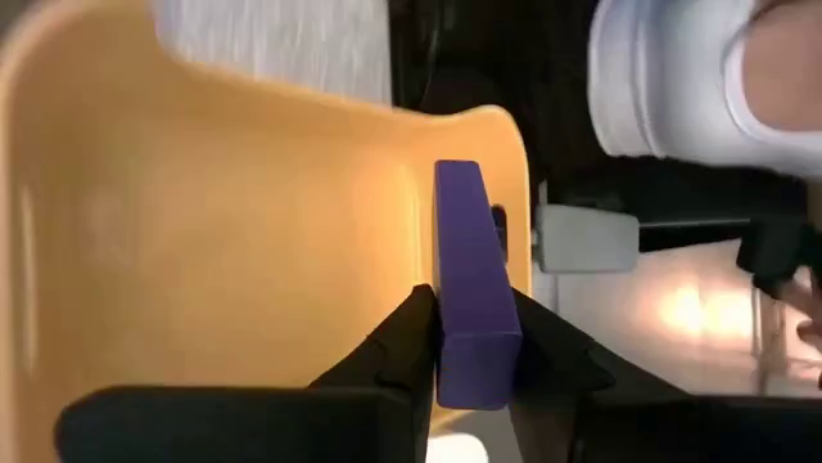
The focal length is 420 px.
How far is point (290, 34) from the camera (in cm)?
21.0
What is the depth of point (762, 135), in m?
0.404
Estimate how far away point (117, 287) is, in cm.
15.7
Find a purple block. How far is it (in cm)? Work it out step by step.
Pixel: (474, 278)
Edge pixels: (435, 285), (509, 283)
Size in pixels = √((509 − 435)² + (285 − 283)²) = 74 px
Physical size ≈ 1.6 cm
Distance from the camera = focal length × physical size ÷ size in pixels = 420 × 1.6 ÷ 74 = 9.1 cm
